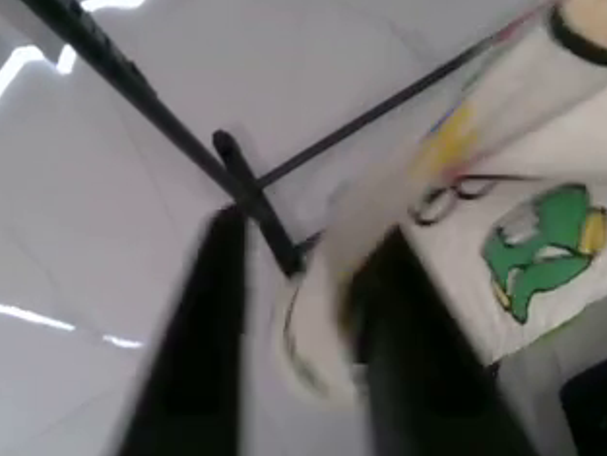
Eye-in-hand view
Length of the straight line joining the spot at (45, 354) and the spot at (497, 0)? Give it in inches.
40.4 in
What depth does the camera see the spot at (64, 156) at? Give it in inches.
48.1 in
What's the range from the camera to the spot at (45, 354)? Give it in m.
1.129 m
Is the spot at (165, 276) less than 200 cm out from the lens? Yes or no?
yes
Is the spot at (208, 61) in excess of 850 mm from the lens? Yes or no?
yes
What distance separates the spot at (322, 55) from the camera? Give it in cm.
118.4 cm
